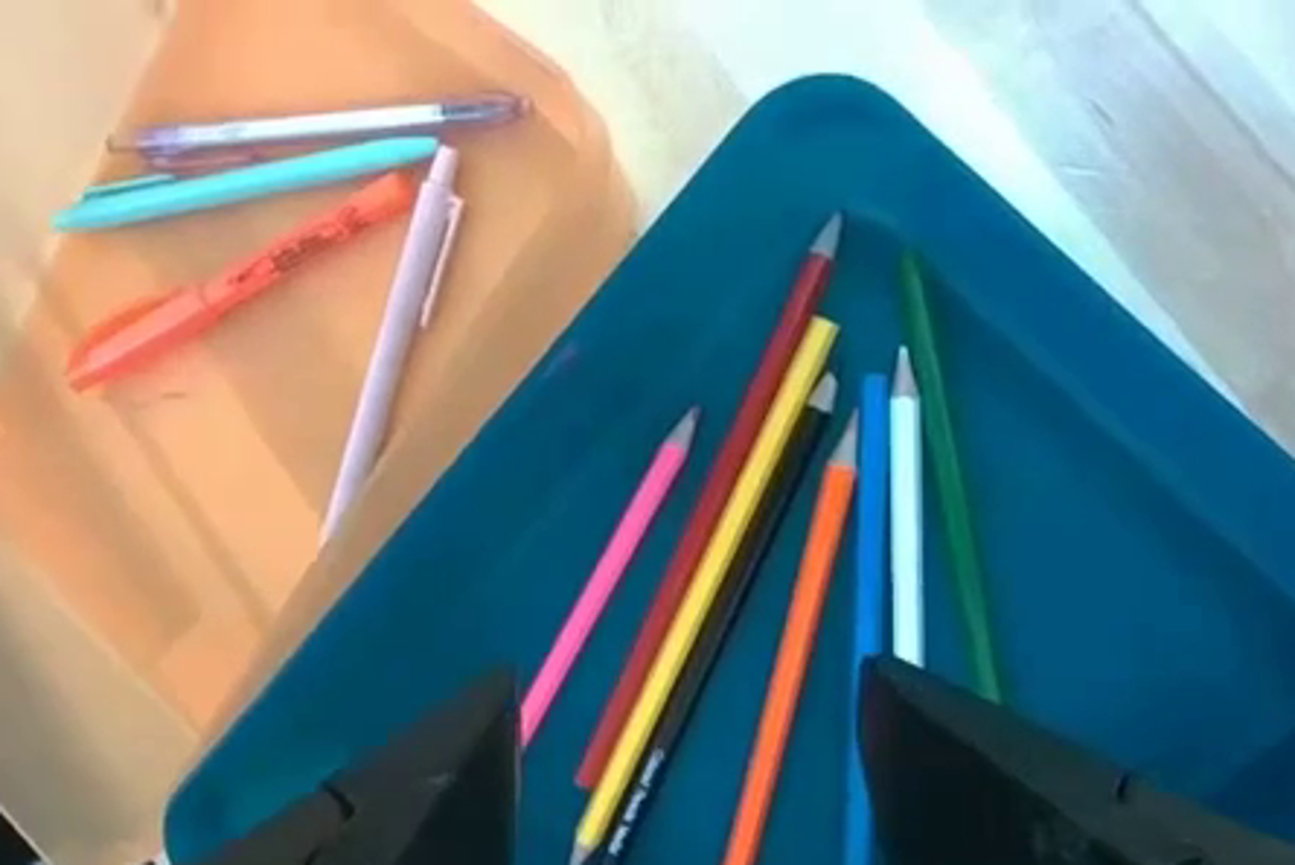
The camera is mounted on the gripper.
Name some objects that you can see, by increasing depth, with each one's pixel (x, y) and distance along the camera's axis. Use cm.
- green pencil: [923, 348]; 23.3 cm
- dark red pencil: [801, 307]; 24.1 cm
- pink pencil: [673, 452]; 25.7 cm
- pen: [478, 109]; 26.3 cm
- pen: [414, 289]; 27.4 cm
- pen: [149, 196]; 30.2 cm
- red marker: [138, 336]; 31.0 cm

